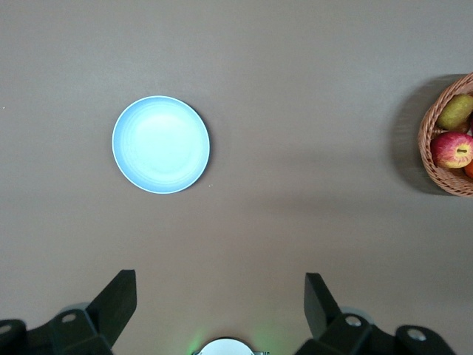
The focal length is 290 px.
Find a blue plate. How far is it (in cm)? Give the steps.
Position in the image: (161, 144)
Opposite edges: (111, 144), (210, 144)
Apparent size = 210 - 111 = 99 px
True size ≈ 20.1 cm
Distance = focal length * true size / apparent size = 290 * 20.1 / 99 = 58.9 cm
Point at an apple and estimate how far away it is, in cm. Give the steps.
Position in the image: (452, 149)
Opposite edges: (451, 131), (451, 168)
Apparent size = 168 - 131 = 37 px
True size ≈ 7.0 cm
Distance = focal length * true size / apparent size = 290 * 7.0 / 37 = 54.9 cm
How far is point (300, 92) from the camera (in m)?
0.584
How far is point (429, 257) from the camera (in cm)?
66.4
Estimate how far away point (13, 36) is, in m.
0.559
